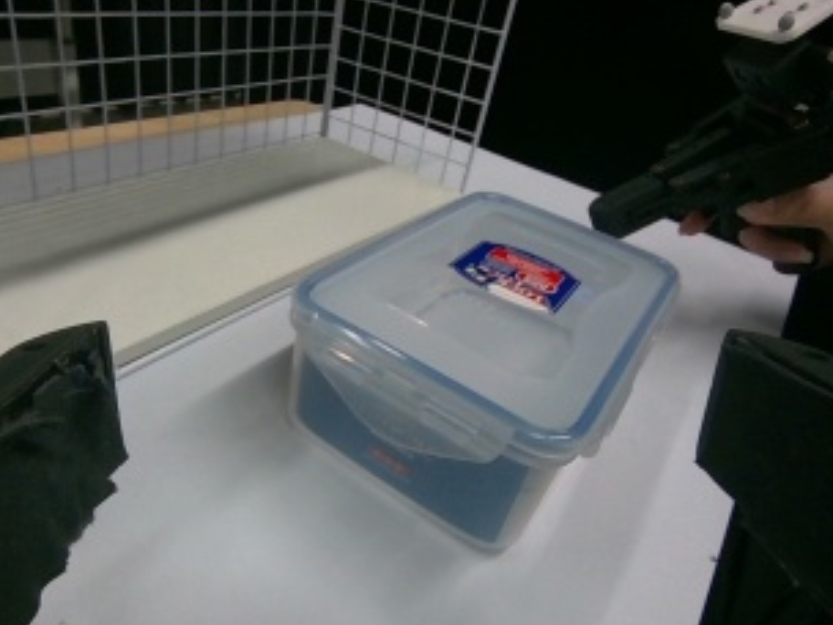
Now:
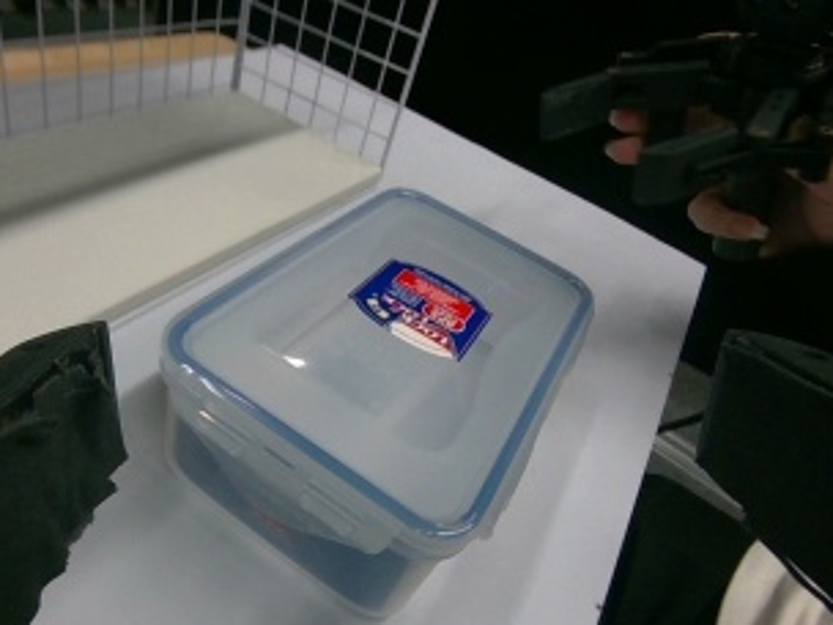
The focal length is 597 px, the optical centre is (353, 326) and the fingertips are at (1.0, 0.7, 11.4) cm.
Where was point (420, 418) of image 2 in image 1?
[524, 353]
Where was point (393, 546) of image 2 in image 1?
[507, 453]
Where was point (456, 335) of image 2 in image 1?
[549, 295]
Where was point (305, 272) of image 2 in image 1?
[408, 249]
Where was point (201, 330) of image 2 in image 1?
[325, 287]
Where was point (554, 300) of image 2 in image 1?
[640, 274]
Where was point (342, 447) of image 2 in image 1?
[455, 371]
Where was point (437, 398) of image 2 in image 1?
[537, 340]
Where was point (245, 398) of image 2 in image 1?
[367, 334]
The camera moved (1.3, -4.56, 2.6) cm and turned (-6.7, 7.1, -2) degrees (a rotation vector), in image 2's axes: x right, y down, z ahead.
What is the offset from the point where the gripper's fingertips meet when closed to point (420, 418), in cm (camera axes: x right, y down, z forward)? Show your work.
Match in image 1: (524, 353)
Lens distortion: small
Corrected for the turn = (524, 353) rotated by (6.7, -7.1, 2) degrees = (447, 288)
Parallax in y = 288 − 418 = -130 px
Pixels from centre = 288 − 326 = -38 px
Depth = (focal length × move down − pixels from centre × move ahead) ÷ parallax = (597 × (-4.56) − (-38) × 2.6) ÷ (-130) = (-2722.32 − (-98.8)) ÷ (-130) = -2623.52 ÷ (-130) = 20.2 cm
Right of the camera = (x − centre x) × depth ÷ focal length = (420 − 353) × 20.2 ÷ 597 = 2.3 cm
Down from the camera = (y − centre y) × depth ÷ focal length = (418 − 326) × 20.2 ÷ 597 = 3.1 cm
From the fingertips = (right, down, depth) − fingertips = (2.3, 3.1, 20.2) − (1.0, 0.7, 11.4) = (1.3, 2.4, 8.8) cm
Between the fingers? no
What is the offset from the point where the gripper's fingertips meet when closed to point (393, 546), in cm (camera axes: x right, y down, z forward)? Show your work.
Match in image 1: (507, 453)
Lens distortion: small
Corrected for the turn = (507, 453) rotated by (6.7, -7.1, 2) degrees = (425, 383)
Parallax in y = 383 − 546 = -163 px
Pixels from centre = 383 − 326 = 57 px
Depth = (focal length × move down − pixels from centre × move ahead) ÷ parallax = (597 × (-4.56) − 57 × 2.6) ÷ (-163) = (-2722.32 − 148.2) ÷ (-163) = -2870.52 ÷ (-163) = 17.6 cm
Right of the camera = (x − centre x) × depth ÷ focal length = (393 − 353) × 17.6 ÷ 597 = 1.2 cm
Down from the camera = (y − centre y) × depth ÷ focal length = (546 − 326) × 17.6 ÷ 597 = 6.5 cm
From the fingertips = (right, down, depth) − fingertips = (1.2, 6.5, 17.6) − (1.0, 0.7, 11.4) = (0.2, 5.8, 6.2) cm
Between the fingers? no
